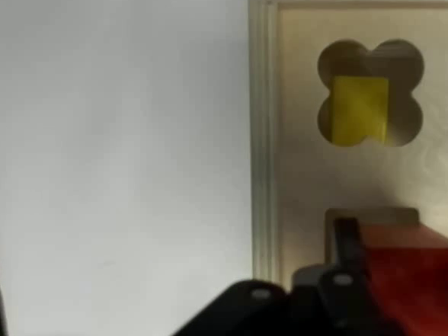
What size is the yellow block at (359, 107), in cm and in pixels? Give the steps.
Physical size ≈ 2.3 cm
Edges: (359, 143), (360, 77)
Size in the image = √((360 − 359)² + (143 − 77)²) = 66 px
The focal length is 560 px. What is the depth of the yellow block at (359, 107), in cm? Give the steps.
Depth = focal length × physical size ÷ size in the image = 560 × 2.3 ÷ 66 = 19.5 cm
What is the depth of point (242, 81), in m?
0.33
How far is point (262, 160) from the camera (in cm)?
19.5
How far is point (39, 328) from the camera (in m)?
0.34
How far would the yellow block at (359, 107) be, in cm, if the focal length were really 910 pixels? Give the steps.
Depth = focal length × physical size ÷ size in the image = 910 × 2.3 ÷ 66 = 31.7 cm
